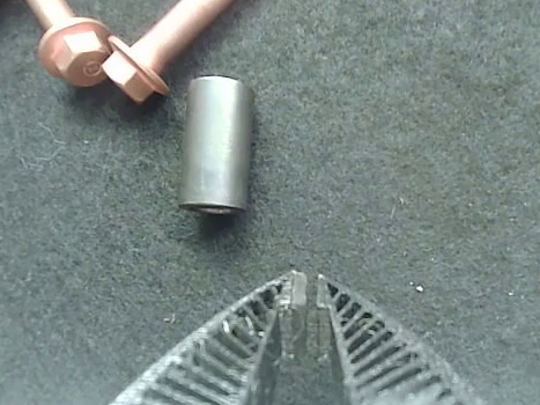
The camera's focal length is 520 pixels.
[INFO] required jaw opening for the metal cylinder (inches): 0.7
[INFO] the metal cylinder distance to camera (inches): 5.6
[INFO] the metal cylinder long side (inches): 1.5
